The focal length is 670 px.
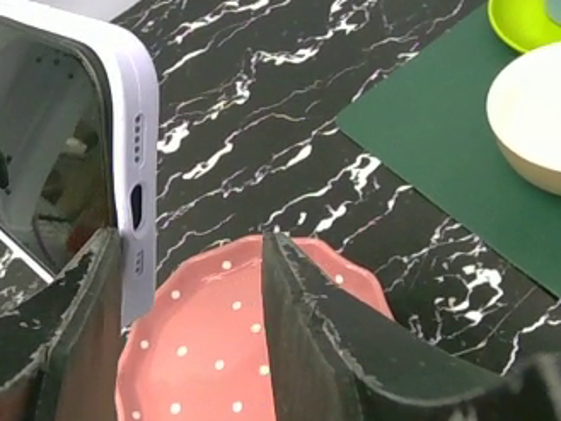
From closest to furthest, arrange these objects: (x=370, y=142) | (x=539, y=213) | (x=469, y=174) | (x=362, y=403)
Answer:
(x=362, y=403) → (x=539, y=213) → (x=469, y=174) → (x=370, y=142)

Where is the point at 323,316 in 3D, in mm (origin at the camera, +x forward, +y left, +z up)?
(97, -6, -15)

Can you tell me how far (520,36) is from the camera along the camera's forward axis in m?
0.565

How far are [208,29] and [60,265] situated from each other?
576 mm

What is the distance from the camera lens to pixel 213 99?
0.636 metres

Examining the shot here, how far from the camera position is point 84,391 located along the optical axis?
0.090 metres

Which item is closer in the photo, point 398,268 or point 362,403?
point 362,403

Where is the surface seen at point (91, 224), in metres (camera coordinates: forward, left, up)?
(0.146, 0.042, -0.003)

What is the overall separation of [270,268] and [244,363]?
0.345m

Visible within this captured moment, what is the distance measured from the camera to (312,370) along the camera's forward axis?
0.083 meters

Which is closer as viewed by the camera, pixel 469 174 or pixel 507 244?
pixel 507 244

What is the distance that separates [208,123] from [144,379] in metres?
0.251

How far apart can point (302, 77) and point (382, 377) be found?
56.5 cm

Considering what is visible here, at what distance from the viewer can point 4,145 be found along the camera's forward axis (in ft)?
0.576

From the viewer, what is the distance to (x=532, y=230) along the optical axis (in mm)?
470

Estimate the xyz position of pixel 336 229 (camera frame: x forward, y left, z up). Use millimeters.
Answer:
(515, -41, -13)

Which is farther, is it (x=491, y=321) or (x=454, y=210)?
(x=454, y=210)

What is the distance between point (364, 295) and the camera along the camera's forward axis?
1.510 feet

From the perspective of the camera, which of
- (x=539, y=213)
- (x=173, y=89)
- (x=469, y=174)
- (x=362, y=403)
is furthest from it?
(x=173, y=89)

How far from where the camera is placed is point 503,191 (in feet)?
1.619

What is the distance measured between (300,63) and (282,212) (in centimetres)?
17.0

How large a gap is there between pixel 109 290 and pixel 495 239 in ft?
1.309

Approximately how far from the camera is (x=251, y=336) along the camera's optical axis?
0.470 meters
